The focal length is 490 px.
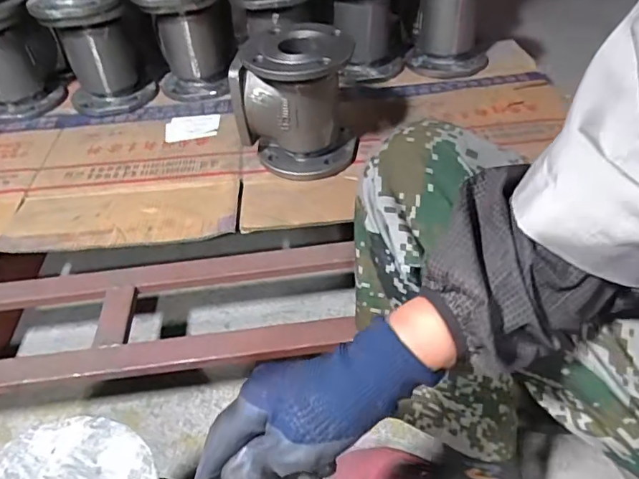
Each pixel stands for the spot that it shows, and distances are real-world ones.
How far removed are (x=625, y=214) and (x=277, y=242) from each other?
71.7 centimetres

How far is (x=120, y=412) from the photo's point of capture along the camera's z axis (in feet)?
2.278

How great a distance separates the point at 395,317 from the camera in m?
0.316

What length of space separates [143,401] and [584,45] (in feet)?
5.080

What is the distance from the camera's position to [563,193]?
0.896ft

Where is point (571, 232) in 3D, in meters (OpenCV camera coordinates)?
(0.139, -0.004, 0.273)

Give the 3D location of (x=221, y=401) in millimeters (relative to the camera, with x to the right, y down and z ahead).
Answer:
(-139, 231, 705)

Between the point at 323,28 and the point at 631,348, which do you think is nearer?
the point at 631,348

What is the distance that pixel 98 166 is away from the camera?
2.959 feet

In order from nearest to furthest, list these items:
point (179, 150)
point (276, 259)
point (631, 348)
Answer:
point (631, 348), point (276, 259), point (179, 150)

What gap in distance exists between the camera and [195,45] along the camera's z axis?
39.17 inches

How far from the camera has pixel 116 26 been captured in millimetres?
972

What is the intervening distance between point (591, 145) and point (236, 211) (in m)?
0.579

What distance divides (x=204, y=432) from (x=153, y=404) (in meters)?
0.088

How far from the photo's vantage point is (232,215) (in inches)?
30.06

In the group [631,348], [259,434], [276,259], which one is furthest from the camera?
[276,259]

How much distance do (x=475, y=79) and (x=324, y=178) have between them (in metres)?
0.468

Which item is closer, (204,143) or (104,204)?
(104,204)

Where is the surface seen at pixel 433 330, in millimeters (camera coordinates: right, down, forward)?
(70, 56, 304)

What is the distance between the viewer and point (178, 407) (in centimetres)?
70.2

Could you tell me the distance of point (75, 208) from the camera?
809mm

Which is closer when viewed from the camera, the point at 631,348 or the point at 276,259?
the point at 631,348

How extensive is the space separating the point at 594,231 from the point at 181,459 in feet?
1.906
